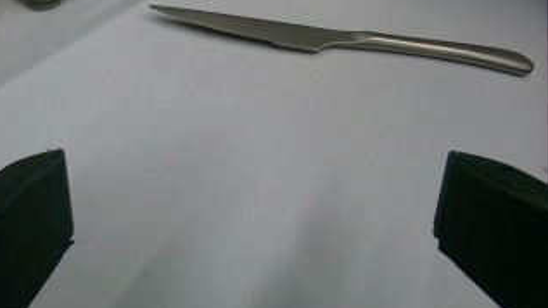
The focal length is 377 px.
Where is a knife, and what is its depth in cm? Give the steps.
Position in the image: (337, 38)
Edge pixels: (174, 21), (533, 66)
Size in pixels = √((533 - 174)² + (66 - 21)²) = 362 px
Physical size ≈ 21.9 cm
Depth = focal length × physical size / size in pixels = 377 × 21.9 / 362 = 22.8 cm
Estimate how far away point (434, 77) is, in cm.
21.8
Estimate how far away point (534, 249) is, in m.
0.059
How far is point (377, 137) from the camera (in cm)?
18.1
